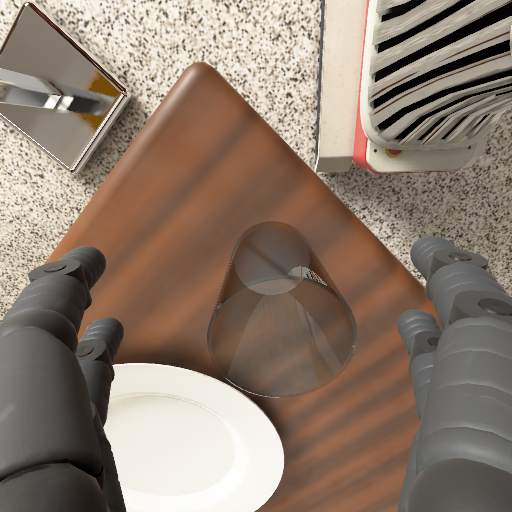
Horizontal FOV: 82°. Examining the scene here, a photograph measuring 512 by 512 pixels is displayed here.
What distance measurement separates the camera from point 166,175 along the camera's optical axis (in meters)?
0.22

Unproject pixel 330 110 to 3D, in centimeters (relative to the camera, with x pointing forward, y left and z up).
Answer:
(80.8, -20.5, 40.1)

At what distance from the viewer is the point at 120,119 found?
93.5 cm

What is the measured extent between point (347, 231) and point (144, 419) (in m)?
0.29

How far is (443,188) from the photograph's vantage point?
1019mm

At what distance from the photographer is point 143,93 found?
2.976 ft

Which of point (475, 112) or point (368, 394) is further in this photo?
point (475, 112)

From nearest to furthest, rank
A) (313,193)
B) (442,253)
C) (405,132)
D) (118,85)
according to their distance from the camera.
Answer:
(442,253), (313,193), (405,132), (118,85)

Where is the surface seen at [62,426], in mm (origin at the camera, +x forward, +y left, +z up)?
(47, 31, -27)

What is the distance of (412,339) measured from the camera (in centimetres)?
12.4

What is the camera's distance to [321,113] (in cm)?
81.1

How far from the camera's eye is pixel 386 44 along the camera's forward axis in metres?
0.63

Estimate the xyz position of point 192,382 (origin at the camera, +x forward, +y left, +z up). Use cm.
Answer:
(28.2, 6.1, -12.2)

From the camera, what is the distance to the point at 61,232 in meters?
1.08

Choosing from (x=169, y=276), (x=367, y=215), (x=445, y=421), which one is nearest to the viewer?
(x=445, y=421)

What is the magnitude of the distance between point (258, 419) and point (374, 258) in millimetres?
199

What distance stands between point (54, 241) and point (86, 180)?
0.916 ft

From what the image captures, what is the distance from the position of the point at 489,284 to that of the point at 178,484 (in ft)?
1.39

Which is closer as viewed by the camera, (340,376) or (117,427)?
(340,376)

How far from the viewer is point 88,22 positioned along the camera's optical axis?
839 millimetres

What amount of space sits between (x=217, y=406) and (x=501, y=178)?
3.955 feet

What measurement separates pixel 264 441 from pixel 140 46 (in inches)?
40.94
